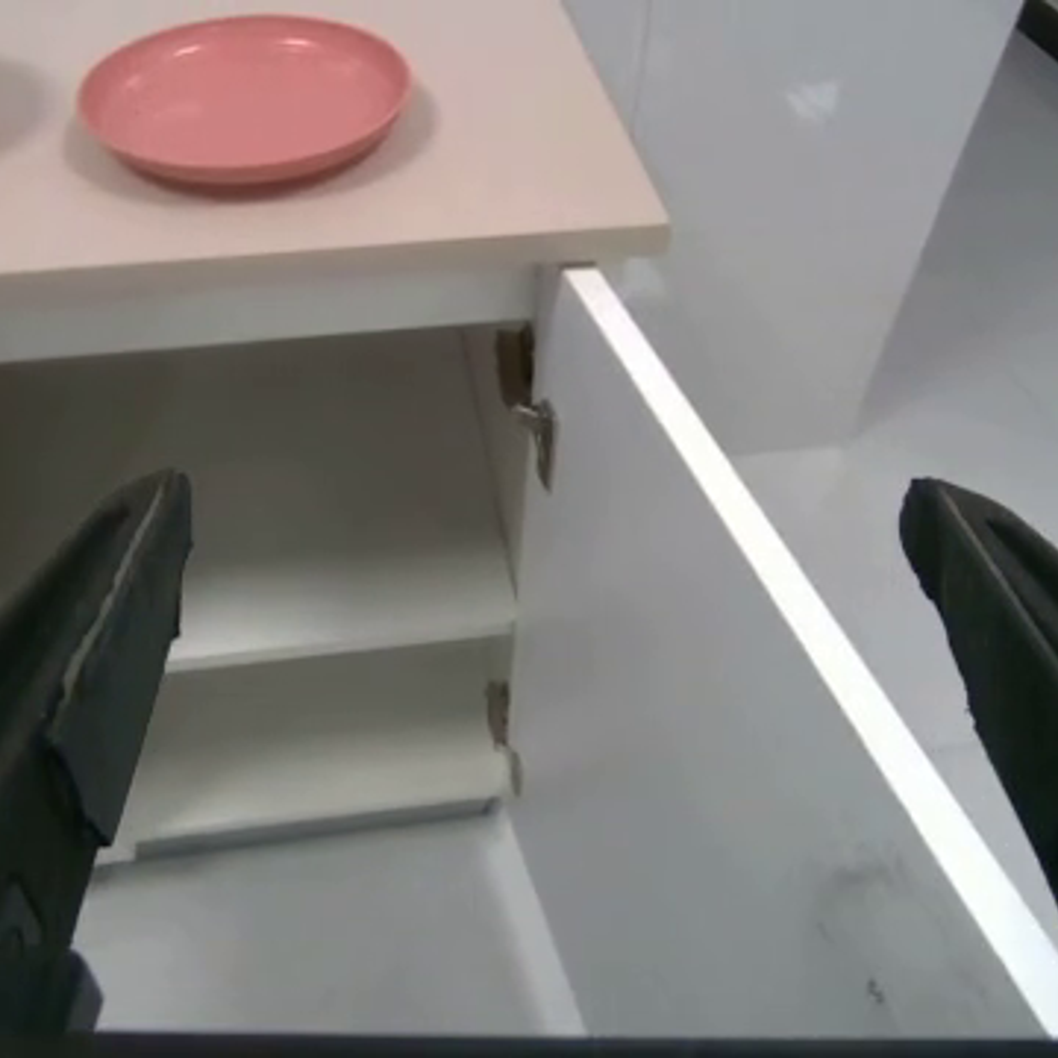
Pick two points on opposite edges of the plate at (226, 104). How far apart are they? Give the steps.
Physical size ≈ 16.9 cm
Endpoints: (77, 104), (407, 104)
Size in pixels = 407 - 77 = 330 px
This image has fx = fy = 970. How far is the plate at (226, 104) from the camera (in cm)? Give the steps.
Distance from the camera = focal length × physical size / size in pixels = 970 × 16.9 / 330 = 49.7 cm
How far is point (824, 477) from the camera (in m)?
1.454
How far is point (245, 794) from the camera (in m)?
0.966
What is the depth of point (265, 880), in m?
1.028
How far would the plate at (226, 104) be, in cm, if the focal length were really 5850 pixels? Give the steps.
Distance from the camera = focal length × physical size / size in pixels = 5850 × 16.9 / 330 = 299.6 cm
